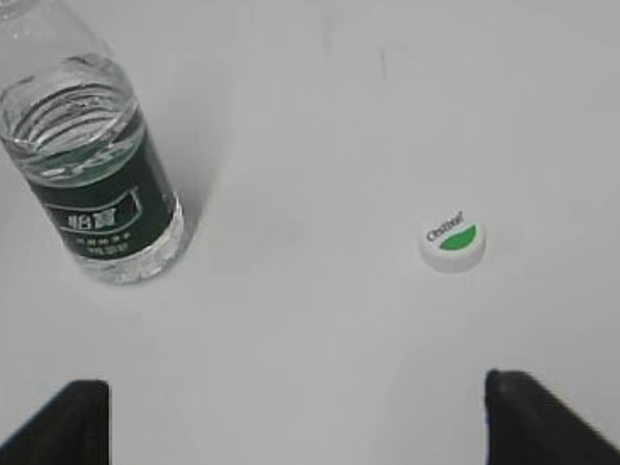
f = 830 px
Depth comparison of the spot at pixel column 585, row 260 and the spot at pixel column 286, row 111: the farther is the spot at pixel column 286, row 111.
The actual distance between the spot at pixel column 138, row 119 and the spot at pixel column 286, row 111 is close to 5 inches.
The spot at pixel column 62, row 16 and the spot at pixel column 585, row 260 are 10 inches apart.
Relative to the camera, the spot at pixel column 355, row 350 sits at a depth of 15 inches.
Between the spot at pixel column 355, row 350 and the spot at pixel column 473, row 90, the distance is 7 inches.
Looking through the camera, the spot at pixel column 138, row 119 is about 14 inches away.
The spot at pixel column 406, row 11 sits 20 inches from the camera.
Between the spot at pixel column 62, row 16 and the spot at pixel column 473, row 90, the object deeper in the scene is the spot at pixel column 473, row 90.
